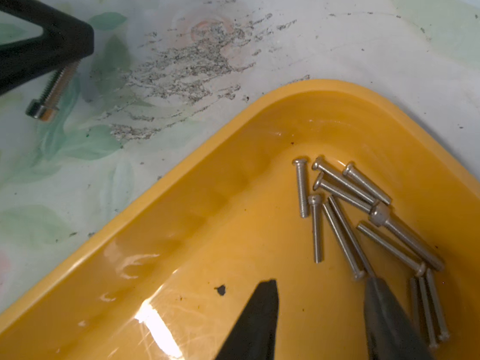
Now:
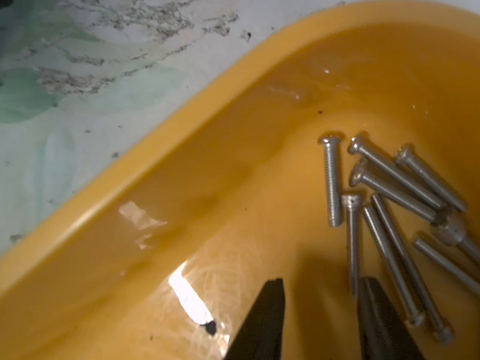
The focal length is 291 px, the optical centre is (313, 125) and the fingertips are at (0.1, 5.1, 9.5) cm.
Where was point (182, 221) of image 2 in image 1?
[203, 216]
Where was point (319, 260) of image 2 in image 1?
[294, 241]
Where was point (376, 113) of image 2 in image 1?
[329, 143]
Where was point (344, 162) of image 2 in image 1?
[309, 175]
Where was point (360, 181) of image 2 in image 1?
[319, 186]
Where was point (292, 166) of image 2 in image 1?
[275, 179]
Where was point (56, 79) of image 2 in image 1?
[123, 131]
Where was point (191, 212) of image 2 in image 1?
[208, 210]
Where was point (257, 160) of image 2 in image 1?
[251, 176]
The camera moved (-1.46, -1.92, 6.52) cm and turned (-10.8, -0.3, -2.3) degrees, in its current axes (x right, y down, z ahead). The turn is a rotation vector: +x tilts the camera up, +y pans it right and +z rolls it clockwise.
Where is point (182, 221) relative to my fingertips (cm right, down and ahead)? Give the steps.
In image 1: (203, 216)
Lens distortion: small
With the camera's turn undone = (203, 216) rotated by (10.8, 0.3, 2.3) degrees = (207, 154)
Parallax in y = 154 - 221 = -67 px
Pixels from centre = 154 - 125 = 29 px
Depth = (focal length * move down - pixels from centre * move ahead) / parallax = (291 * (-1.92) - 29 * 6.52) / (-67) = (-558.72 - 189.08) / (-67) = -747.8 / (-67) = 11.2 cm
Right of the camera ≈ -5.1 cm
Down from the camera ≈ 3.4 cm
Offset = (right, down, depth) - fingertips = (-5.1, 3.4, 11.2) - (0.1, 5.1, 9.5) = (-5.2, -1.7, 1.7) cm
Between the fingers? no
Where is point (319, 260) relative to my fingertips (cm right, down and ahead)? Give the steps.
In image 1: (294, 241)
Lens distortion: small
With the camera's turn undone = (294, 241) rotated by (10.8, 0.3, 2.3) degrees = (293, 180)
Parallax in y = 180 - 260 = -80 px
Pixels from centre = 180 - 125 = 55 px
Depth = (focal length * move down - pixels from centre * move ahead) / parallax = (291 * (-1.92) - 55 * 6.52) / (-80) = (-558.72 - 358.6) / (-80) = -917.32 / (-80) = 11.5 cm
Right of the camera ≈ 0.2 cm
Down from the camera ≈ 5.0 cm
Offset = (right, down, depth) - fingertips = (0.2, 5.0, 11.5) - (0.1, 5.1, 9.5) = (0.1, -0.1, 2.0) cm
Between the fingers? no
